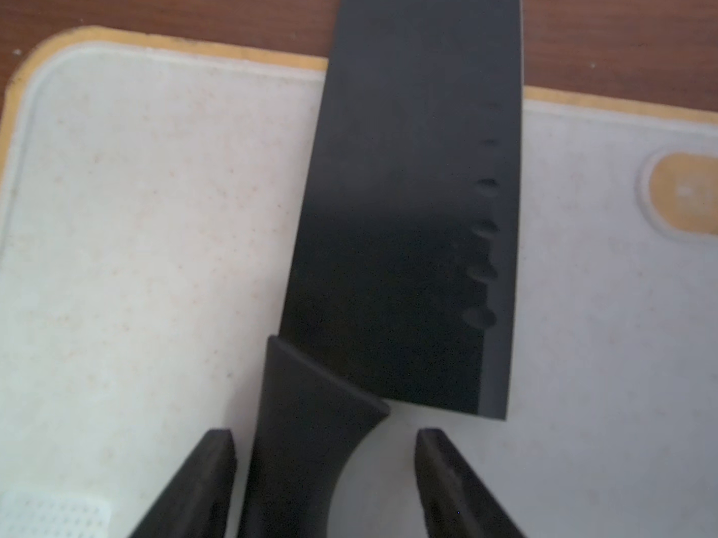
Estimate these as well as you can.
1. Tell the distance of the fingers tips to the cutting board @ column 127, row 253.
0.073 m in a straight line.
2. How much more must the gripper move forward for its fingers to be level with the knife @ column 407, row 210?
Estimated 0.032 m.
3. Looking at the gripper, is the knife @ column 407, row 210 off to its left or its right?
The answer is right.
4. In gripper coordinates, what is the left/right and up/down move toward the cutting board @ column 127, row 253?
Go 0.056 m left and 0.039 m up.
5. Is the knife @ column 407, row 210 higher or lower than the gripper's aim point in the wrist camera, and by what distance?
That's 0.051 m up, gripper frame.
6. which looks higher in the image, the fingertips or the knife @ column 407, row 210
In the image, the knife @ column 407, row 210 appears higher than the fingertips.
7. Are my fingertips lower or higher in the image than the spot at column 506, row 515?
The fingertips are higher in the image.
